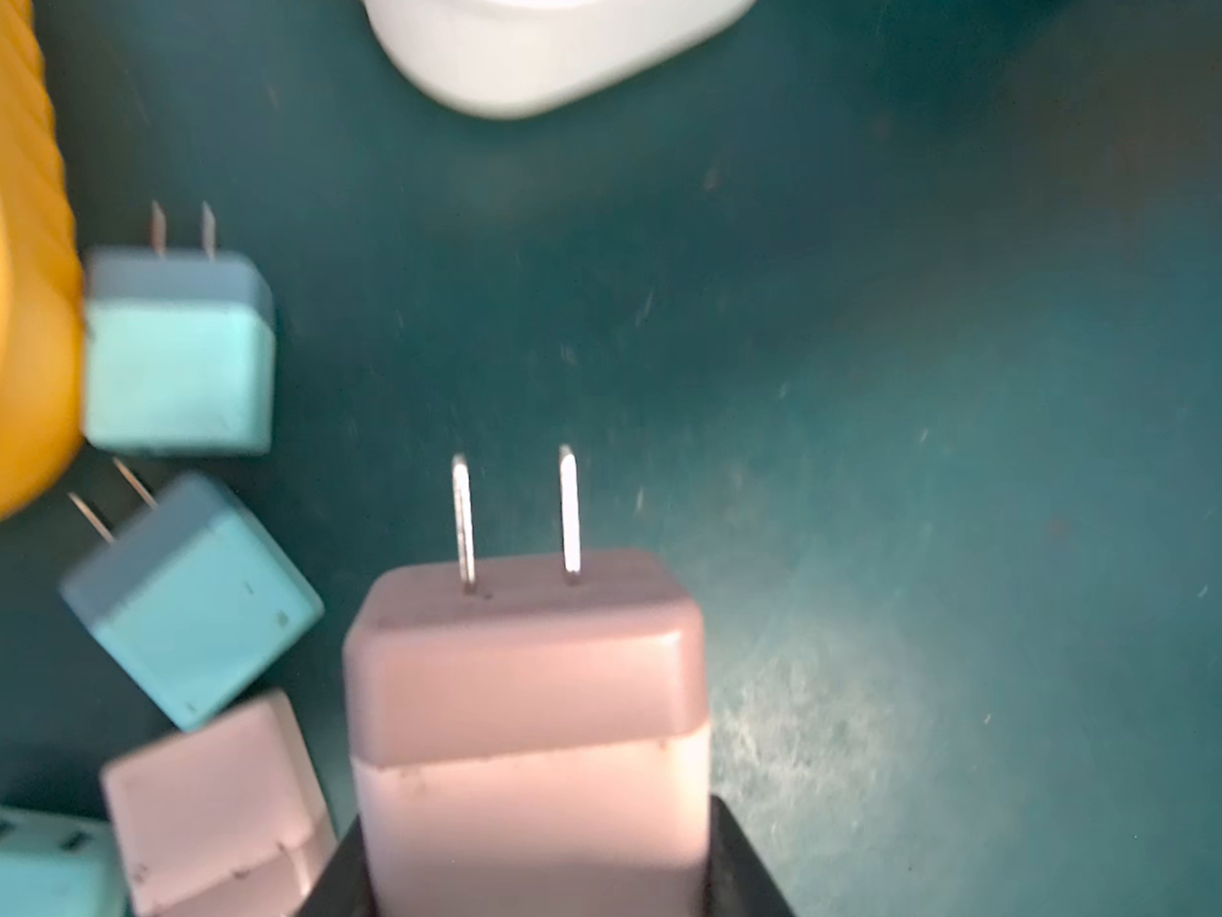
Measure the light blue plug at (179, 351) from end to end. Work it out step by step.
Physical size ≈ 4.8 cm
Opposite edges: (177, 453), (181, 252)
Size in pixels = √((181 − 177)² + (453 − 252)²) = 201 px
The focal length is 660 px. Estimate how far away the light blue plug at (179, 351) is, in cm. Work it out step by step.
Distance from the camera = focal length × physical size ÷ size in pixels = 660 × 4.8 ÷ 201 = 15.8 cm
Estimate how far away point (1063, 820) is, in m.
0.209
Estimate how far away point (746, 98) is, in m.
0.222
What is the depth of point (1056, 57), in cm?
24.2
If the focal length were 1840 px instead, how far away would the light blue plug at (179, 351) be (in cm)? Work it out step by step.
Distance from the camera = focal length × physical size ÷ size in pixels = 1840 × 4.8 ÷ 201 = 43.9 cm
